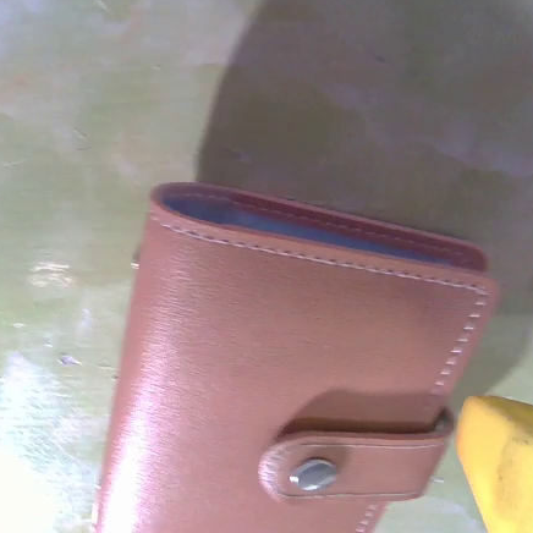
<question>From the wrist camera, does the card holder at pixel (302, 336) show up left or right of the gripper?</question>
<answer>right</answer>
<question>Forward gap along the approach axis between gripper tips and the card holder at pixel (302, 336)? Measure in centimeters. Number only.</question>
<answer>1.0</answer>
